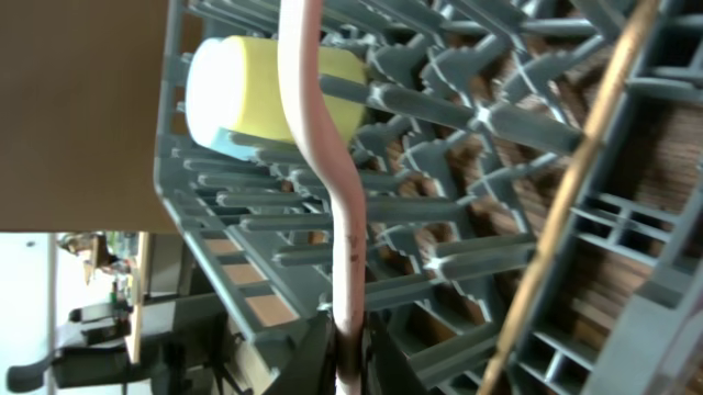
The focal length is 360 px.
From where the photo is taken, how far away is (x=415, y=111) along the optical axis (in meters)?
0.16

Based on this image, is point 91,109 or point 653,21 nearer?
point 653,21

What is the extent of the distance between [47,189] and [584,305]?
0.63 metres

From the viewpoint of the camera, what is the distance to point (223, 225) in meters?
0.37

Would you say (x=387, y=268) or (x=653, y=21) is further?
(x=387, y=268)

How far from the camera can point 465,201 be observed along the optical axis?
0.703 ft

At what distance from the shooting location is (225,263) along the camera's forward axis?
11.74 inches

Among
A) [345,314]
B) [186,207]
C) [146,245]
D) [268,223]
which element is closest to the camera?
[345,314]

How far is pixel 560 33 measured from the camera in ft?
0.56

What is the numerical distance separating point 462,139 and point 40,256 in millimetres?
2307

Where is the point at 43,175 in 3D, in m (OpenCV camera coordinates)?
(-0.425, -0.030, 0.492)

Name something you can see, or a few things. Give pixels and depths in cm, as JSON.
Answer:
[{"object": "fork", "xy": [328, 165], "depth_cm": 7.6}, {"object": "chopstick", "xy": [571, 188], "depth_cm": 14.9}, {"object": "yellow cup", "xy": [243, 76], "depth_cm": 20.2}]

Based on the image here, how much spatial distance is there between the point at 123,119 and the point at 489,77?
51.8 cm

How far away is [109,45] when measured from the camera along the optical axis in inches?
19.17

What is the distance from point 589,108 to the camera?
0.16 m

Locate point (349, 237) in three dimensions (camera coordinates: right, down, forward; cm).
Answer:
(0.0, 0.9, 8.2)

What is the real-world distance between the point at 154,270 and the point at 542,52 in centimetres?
193.5

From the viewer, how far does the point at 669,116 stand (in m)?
0.14
